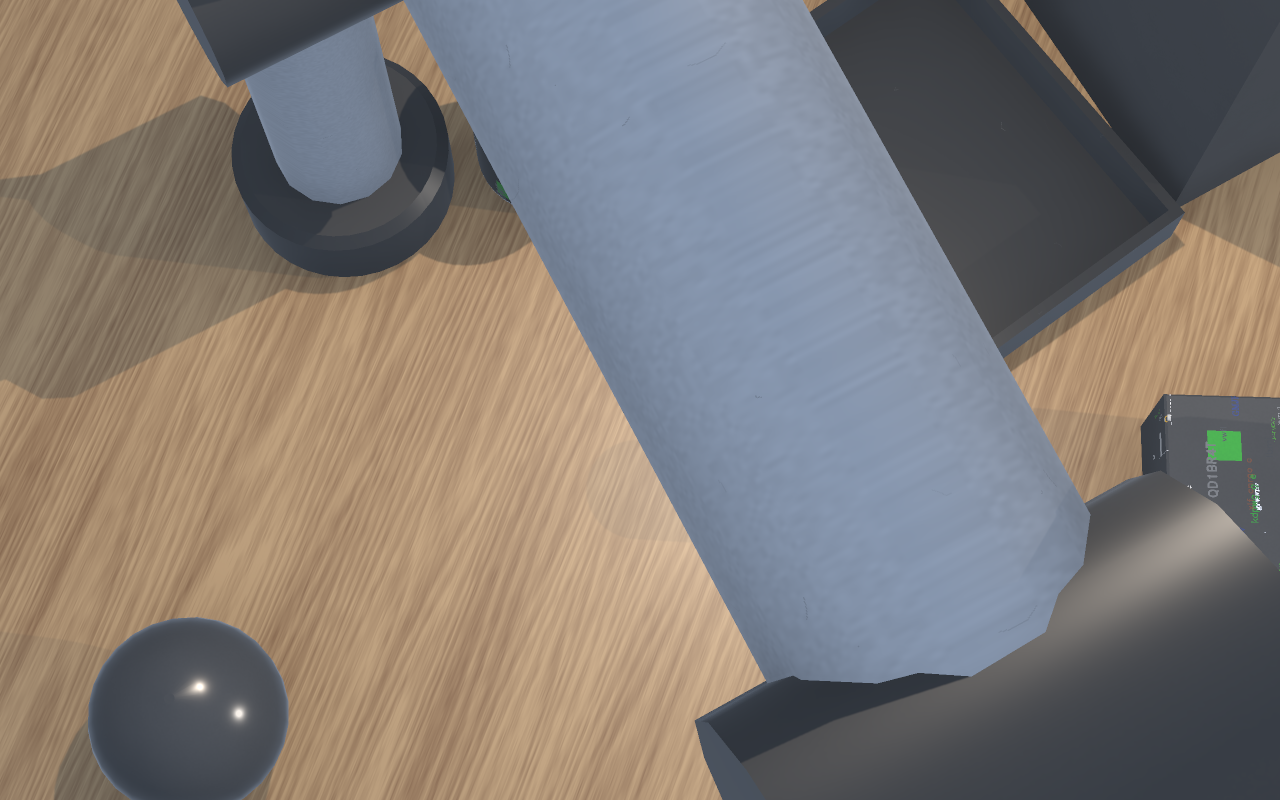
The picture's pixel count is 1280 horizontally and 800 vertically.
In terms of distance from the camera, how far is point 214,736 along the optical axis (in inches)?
29.14

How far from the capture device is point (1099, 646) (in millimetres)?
266

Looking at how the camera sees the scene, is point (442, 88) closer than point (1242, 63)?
No

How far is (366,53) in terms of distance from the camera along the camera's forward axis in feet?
2.432

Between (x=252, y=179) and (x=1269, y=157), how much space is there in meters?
0.382

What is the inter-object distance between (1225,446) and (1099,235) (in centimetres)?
10.5

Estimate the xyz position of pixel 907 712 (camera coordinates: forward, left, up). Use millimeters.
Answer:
(266, -31, -36)

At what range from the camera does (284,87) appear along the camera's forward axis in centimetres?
73.4

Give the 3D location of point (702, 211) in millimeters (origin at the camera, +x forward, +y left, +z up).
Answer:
(276, -8, 23)

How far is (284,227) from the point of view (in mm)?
823

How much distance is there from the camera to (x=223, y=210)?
86.2cm

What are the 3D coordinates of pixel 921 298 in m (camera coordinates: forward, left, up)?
(0.279, -0.034, 0.012)

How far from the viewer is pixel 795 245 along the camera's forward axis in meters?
0.275

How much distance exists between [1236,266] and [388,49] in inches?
13.12

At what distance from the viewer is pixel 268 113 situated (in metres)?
0.764

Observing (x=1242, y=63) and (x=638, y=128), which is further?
(x=1242, y=63)

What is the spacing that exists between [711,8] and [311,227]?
0.556 meters

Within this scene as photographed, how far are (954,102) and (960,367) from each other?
60.9 cm

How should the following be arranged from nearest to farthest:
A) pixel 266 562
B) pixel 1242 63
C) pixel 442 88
pixel 1242 63 → pixel 266 562 → pixel 442 88

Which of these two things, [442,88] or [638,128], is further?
[442,88]

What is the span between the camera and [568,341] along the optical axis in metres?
0.846

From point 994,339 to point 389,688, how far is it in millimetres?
250

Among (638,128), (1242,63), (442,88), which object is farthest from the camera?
(442,88)
